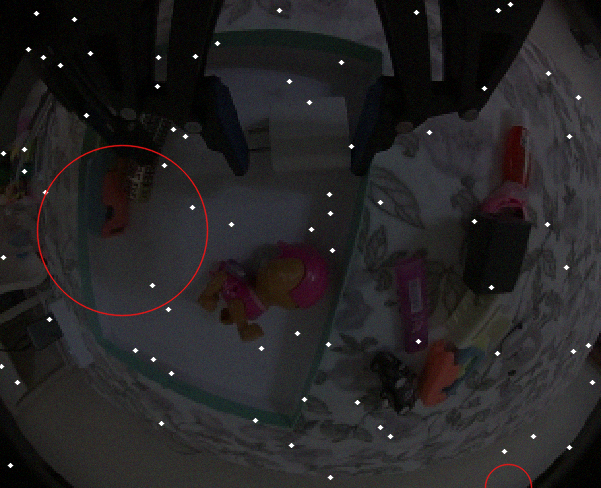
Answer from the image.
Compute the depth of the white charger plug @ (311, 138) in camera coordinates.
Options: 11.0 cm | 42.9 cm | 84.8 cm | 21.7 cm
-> 11.0 cm
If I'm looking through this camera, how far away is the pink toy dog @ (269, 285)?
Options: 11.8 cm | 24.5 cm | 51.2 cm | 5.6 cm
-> 11.8 cm
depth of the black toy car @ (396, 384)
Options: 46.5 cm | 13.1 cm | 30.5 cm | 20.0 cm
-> 13.1 cm
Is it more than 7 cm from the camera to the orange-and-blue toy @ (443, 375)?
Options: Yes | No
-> Yes
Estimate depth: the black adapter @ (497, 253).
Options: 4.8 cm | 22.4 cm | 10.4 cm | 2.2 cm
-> 10.4 cm
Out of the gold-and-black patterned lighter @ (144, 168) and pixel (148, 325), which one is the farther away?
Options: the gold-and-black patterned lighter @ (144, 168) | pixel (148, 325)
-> pixel (148, 325)
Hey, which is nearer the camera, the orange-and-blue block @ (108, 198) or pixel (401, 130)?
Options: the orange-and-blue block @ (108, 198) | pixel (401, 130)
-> pixel (401, 130)
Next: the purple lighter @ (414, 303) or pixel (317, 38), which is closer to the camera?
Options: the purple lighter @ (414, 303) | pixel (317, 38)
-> pixel (317, 38)
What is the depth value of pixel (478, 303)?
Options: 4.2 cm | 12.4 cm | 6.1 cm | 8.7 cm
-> 12.4 cm
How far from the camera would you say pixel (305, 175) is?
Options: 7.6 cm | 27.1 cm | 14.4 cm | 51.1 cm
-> 14.4 cm
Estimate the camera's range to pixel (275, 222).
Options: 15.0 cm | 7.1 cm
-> 15.0 cm
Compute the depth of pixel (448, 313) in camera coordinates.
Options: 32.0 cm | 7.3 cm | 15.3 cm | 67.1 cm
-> 15.3 cm
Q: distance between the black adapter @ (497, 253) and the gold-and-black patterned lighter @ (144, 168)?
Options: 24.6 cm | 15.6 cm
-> 24.6 cm
